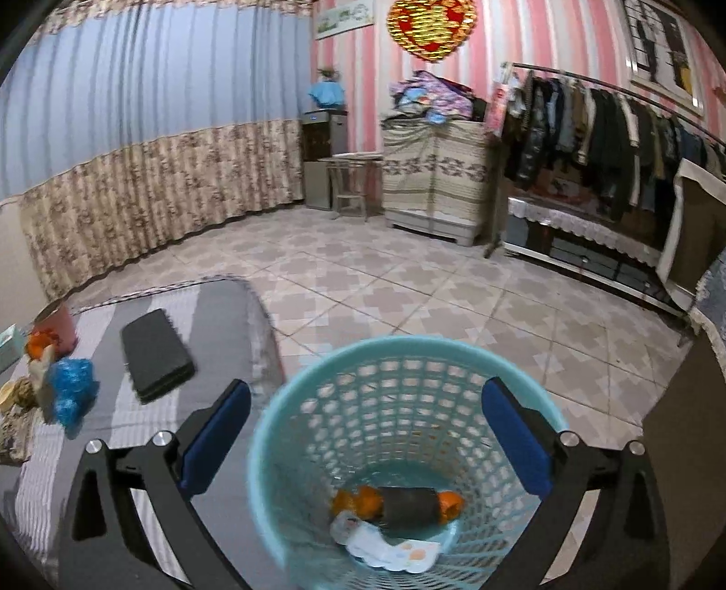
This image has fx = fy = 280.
**Measure the straight-line distance from the surface at (390, 253) to the surface at (526, 297).
(1) 1.70m
(2) 0.86m**
(2) 0.86m

**Estimate the camera's range to the surface at (483, 255).
(1) 0.88m
(2) 1.74m
(3) 6.82m
(4) 3.44m**
(2) 1.74m

**Guess how far the surface at (410, 490) is from the lens.
(1) 0.61m
(2) 1.33m
(3) 2.87m
(4) 0.28m**
(4) 0.28m

**the surface at (450, 81) further from lens than the surface at (526, 297)
(1) No
(2) Yes**
(2) Yes

